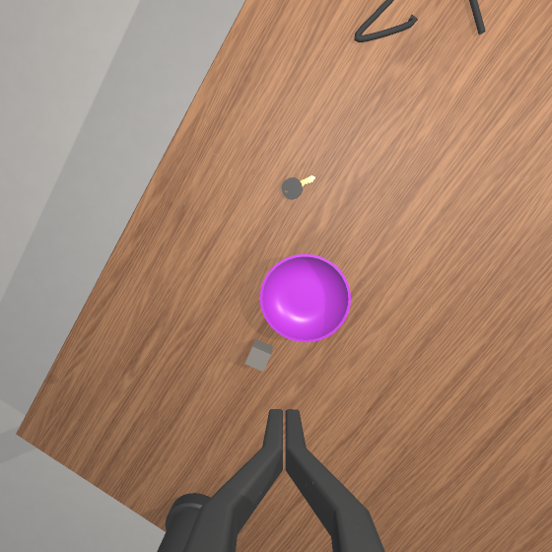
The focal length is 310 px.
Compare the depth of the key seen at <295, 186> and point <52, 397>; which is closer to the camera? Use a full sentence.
Measured from the camera, the closer of the key seen at <295, 186> and point <52, 397> is the key seen at <295, 186>.
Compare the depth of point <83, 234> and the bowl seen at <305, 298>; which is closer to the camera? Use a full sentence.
Measured from the camera, the closer of point <83, 234> and the bowl seen at <305, 298> is the bowl seen at <305, 298>.
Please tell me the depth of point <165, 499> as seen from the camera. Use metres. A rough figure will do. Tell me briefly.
Point <165, 499> has a depth from the camera of 0.47 m.
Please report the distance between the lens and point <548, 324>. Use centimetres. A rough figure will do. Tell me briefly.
From the lens, point <548, 324> is about 37 cm away.
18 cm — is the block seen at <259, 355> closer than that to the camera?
no
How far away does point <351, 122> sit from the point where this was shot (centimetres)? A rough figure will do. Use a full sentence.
From the viewpoint of this photo, point <351, 122> is 36 cm away.
